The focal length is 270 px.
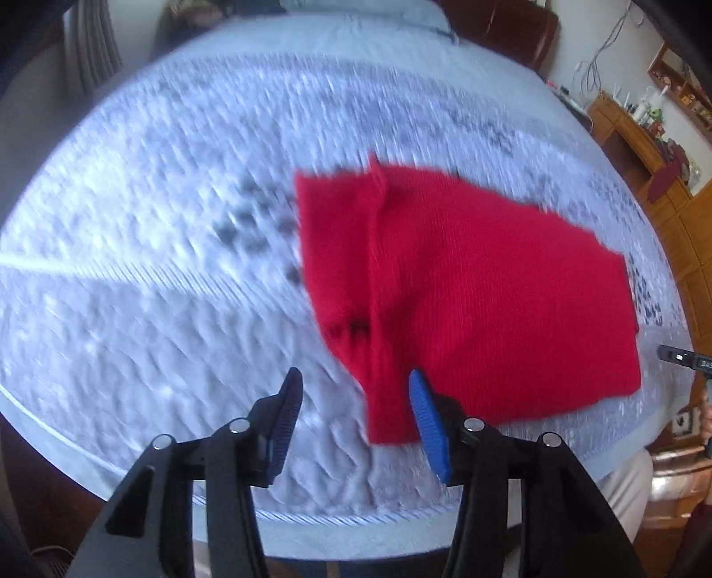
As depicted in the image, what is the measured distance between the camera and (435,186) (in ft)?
0.872

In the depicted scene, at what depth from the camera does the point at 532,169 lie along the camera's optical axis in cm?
39.3

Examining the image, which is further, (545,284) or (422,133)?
(422,133)

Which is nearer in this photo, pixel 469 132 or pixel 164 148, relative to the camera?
pixel 164 148

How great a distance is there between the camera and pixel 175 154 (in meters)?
0.231

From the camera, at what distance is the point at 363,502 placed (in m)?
0.148

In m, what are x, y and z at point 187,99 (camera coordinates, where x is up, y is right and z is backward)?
(0.333, -0.275, -0.289)

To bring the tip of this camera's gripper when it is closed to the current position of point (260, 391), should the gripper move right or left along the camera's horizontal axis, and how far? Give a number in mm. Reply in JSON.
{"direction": "left", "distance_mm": 60}

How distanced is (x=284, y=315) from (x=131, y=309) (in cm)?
12.2

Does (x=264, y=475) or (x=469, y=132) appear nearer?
(x=264, y=475)

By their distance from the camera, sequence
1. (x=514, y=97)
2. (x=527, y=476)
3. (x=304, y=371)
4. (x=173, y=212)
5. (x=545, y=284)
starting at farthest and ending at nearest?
(x=514, y=97) → (x=545, y=284) → (x=173, y=212) → (x=304, y=371) → (x=527, y=476)

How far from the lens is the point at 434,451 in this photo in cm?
7.7

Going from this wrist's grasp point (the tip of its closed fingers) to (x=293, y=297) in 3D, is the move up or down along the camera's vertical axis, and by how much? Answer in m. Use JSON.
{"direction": "up", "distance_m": 0.038}

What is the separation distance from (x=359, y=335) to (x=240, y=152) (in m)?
0.242

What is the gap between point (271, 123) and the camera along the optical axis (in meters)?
0.291

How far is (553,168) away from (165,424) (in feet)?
2.342

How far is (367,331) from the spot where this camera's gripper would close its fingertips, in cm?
4.9

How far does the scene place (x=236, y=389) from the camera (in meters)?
0.155

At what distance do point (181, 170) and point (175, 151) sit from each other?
5.2cm

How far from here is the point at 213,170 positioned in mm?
229

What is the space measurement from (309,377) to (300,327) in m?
0.035

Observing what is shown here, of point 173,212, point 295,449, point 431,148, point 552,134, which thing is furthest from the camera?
point 552,134

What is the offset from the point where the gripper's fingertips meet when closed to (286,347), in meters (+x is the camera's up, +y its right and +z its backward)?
(0.005, -0.045, -0.044)

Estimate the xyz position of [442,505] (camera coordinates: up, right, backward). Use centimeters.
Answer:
(-15.2, 6.6, -15.6)

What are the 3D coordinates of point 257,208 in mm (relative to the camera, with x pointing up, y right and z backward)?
(82, -85, -218)

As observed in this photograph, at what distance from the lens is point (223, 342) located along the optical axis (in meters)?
0.165
